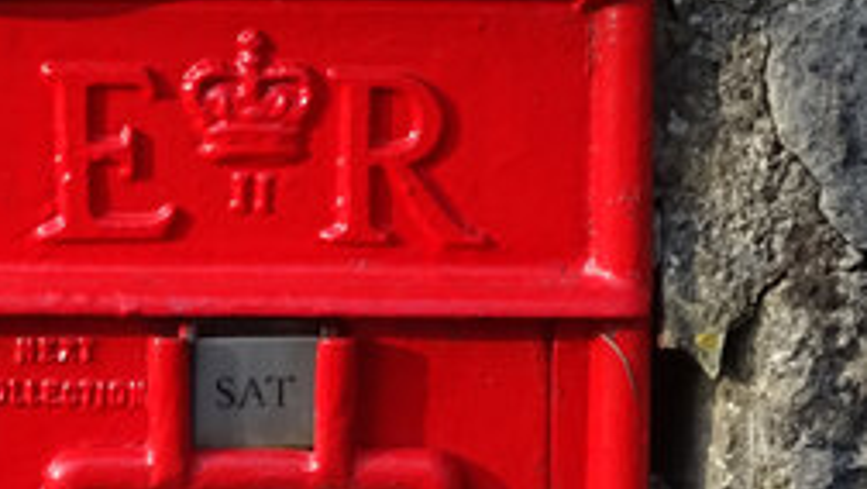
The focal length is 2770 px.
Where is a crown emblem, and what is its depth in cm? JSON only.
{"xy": [249, 105], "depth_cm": 87.4}
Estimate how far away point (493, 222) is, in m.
0.88
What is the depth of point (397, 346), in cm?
88.7
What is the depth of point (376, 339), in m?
0.89
